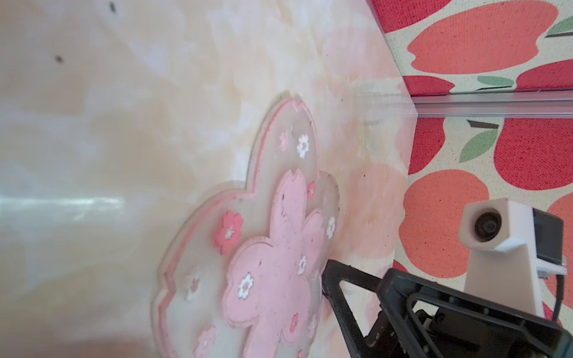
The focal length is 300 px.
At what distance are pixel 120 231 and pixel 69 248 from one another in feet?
0.040

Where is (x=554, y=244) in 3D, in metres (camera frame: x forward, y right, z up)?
(0.208, 0.164, -0.040)

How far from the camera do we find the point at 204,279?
0.320 ft

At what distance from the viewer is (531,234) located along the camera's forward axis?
20.2 centimetres

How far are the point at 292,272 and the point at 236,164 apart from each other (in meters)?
0.081

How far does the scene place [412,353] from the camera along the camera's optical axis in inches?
5.52

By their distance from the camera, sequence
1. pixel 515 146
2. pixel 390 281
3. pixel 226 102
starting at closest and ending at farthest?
pixel 226 102, pixel 390 281, pixel 515 146

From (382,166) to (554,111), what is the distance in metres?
0.352

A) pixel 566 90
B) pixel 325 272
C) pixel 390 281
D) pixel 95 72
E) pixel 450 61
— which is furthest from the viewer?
pixel 566 90

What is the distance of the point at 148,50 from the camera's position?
0.234ft

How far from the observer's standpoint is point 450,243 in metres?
0.589

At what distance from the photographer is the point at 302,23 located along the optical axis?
0.142m

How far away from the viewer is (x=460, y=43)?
394 millimetres

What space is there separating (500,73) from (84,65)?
0.546m

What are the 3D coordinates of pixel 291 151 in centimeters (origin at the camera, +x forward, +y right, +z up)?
(14.6, 0.1, 1.2)

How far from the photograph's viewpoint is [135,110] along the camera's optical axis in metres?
0.069

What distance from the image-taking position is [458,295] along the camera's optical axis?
15.1 centimetres

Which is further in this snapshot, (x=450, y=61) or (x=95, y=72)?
(x=450, y=61)

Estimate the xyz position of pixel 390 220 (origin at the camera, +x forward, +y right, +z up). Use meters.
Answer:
(0.458, 0.147, -0.059)

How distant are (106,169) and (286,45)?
0.093 m

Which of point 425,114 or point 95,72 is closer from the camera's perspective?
point 95,72
